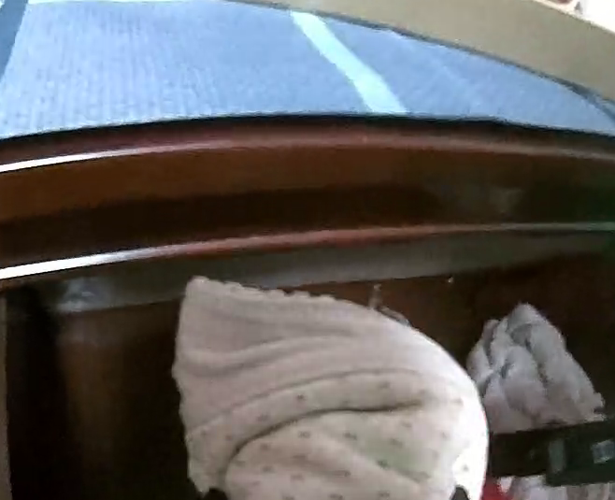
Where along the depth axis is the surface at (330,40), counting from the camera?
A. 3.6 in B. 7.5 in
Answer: B.
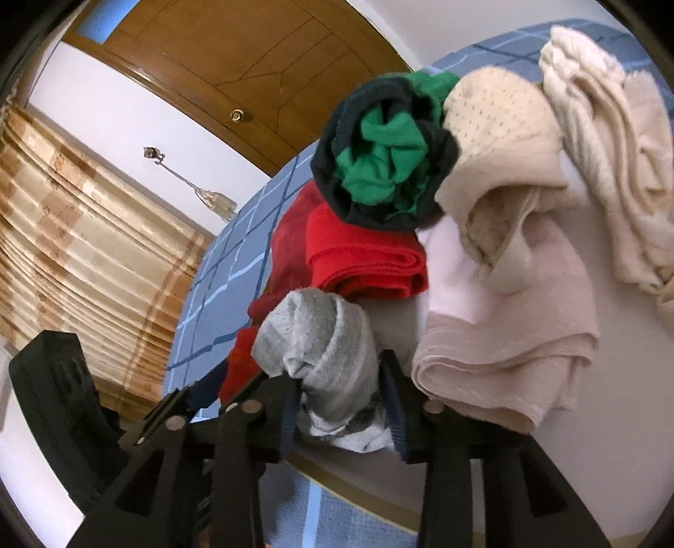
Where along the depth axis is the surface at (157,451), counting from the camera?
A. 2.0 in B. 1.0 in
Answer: A.
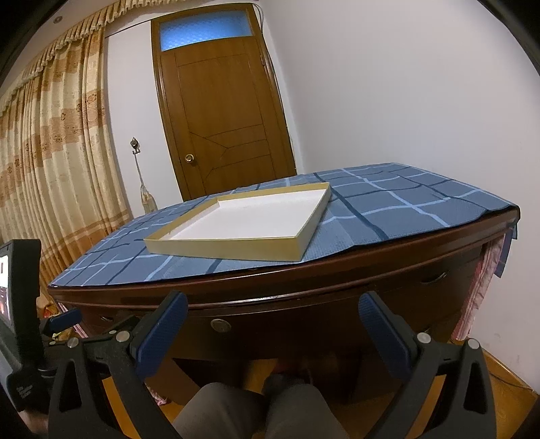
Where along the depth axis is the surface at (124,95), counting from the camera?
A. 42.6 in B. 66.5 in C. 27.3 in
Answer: A.
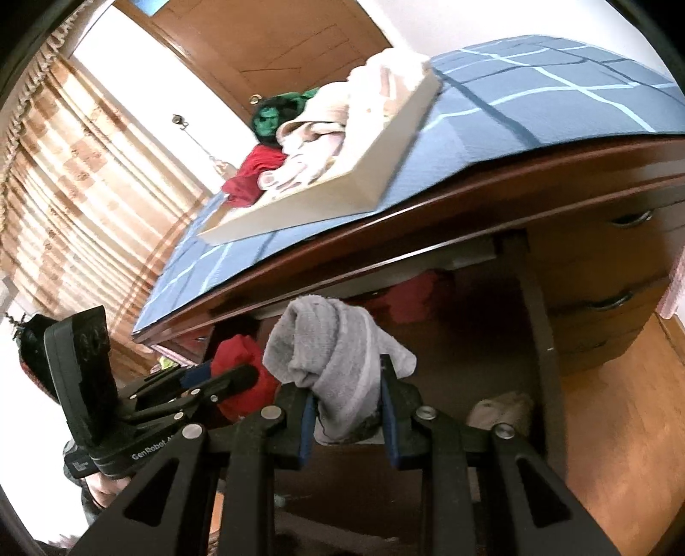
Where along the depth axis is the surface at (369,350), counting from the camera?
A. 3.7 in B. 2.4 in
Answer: A.
